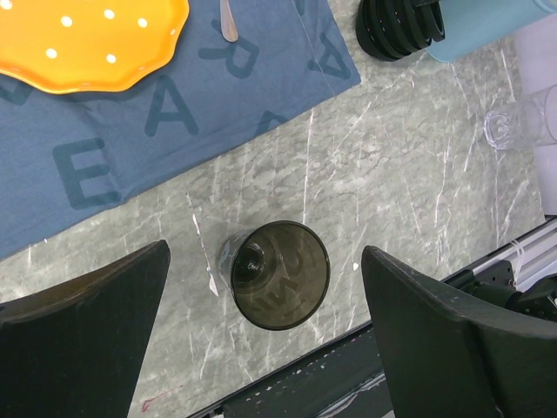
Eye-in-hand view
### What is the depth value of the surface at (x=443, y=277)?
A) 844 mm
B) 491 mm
B)

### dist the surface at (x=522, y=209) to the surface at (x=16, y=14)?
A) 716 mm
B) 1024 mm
A)

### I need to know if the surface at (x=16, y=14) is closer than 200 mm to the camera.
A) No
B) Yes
A)

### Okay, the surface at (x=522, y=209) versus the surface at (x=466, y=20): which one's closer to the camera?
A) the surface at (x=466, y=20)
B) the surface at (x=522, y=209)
A)

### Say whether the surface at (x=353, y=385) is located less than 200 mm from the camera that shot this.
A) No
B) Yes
A)

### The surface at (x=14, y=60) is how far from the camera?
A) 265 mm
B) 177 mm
A)

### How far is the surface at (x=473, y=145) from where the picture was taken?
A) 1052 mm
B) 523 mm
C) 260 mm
B)

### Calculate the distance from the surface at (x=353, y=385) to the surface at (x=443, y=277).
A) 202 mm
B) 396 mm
A)

